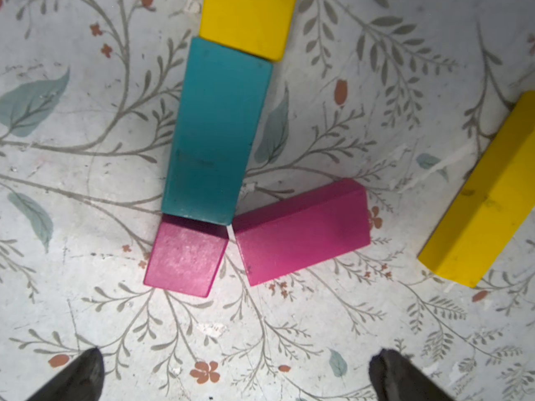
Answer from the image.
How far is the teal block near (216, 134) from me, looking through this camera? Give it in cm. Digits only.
10.1
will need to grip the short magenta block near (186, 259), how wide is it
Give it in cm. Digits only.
2.9
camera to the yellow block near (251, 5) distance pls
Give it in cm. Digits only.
9.0
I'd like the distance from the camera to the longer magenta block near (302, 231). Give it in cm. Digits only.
12.3
